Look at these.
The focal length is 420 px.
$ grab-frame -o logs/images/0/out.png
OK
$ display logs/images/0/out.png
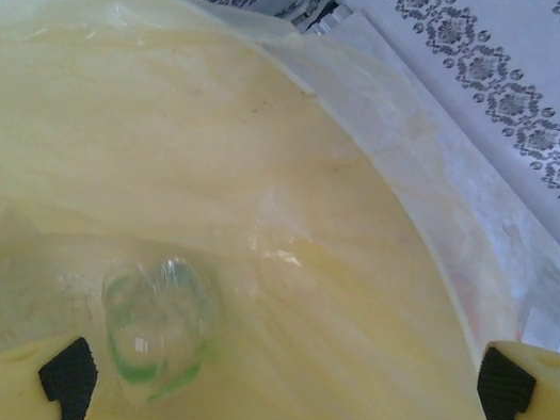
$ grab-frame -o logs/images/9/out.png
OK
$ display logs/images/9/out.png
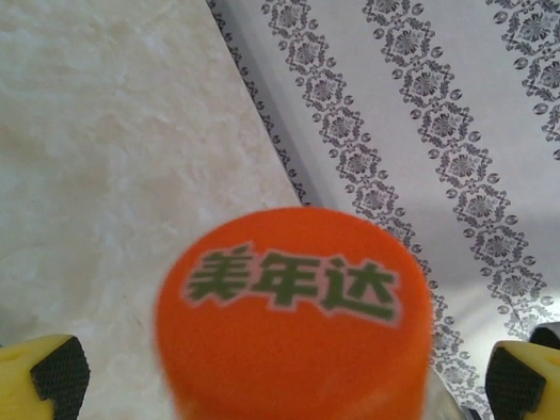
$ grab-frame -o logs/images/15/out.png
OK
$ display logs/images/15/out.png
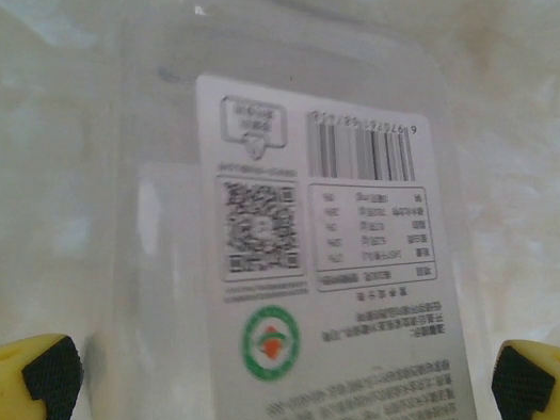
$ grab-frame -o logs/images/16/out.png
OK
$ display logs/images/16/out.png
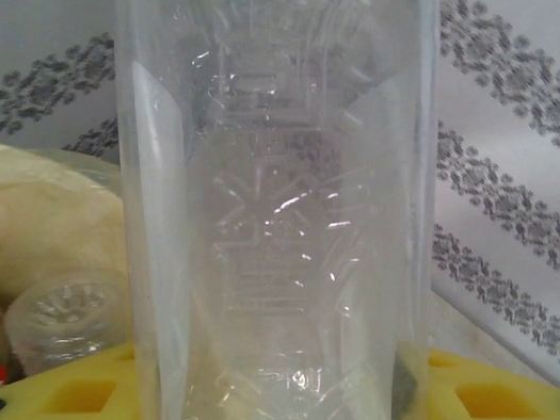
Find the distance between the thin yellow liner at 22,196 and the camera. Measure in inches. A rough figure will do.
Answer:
9 in.
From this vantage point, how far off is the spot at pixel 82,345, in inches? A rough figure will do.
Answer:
9 in.
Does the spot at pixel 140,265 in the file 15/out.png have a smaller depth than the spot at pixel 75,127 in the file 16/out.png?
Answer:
Yes.
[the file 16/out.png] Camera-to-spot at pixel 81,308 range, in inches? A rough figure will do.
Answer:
10 in.
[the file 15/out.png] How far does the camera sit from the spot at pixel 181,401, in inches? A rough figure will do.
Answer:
5 in.
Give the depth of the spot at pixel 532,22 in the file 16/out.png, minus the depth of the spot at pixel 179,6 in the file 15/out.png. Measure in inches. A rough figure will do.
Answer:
11 in.
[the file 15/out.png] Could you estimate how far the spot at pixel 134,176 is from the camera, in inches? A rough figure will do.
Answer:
6 in.
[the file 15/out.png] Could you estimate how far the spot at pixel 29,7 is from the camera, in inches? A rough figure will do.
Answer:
6 in.
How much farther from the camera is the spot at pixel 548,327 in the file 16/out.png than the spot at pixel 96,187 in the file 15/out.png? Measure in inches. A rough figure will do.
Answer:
21 in.
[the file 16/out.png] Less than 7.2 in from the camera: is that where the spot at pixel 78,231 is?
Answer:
No.
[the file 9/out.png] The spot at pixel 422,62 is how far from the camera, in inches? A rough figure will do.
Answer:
21 in.
